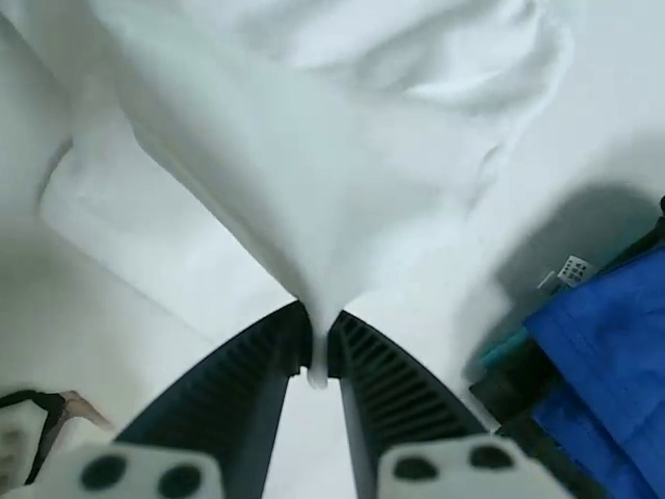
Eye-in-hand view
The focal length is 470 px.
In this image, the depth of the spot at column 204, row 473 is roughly 7 cm.
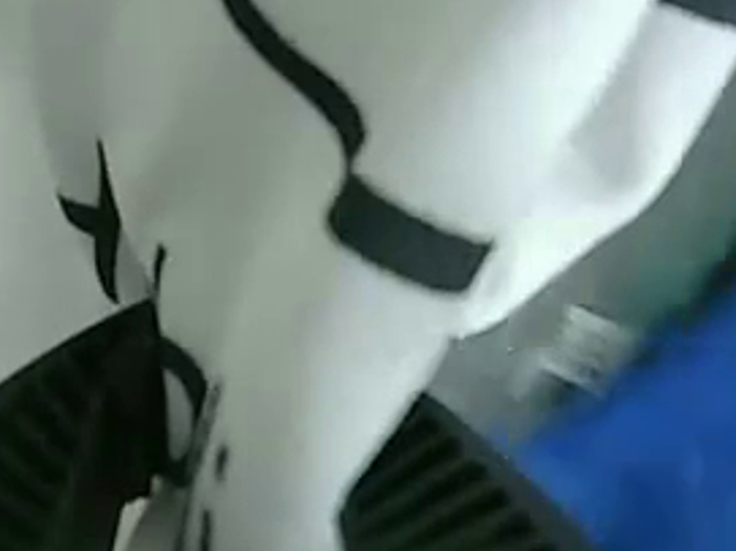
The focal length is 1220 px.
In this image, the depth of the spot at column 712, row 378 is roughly 20 cm.
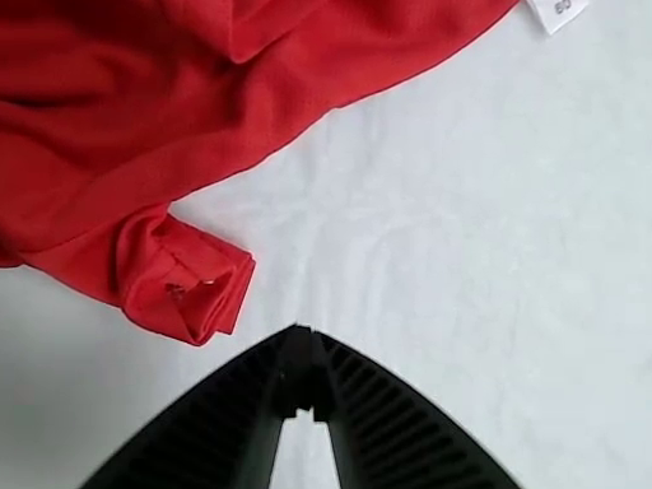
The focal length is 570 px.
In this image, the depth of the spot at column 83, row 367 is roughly 21 cm.
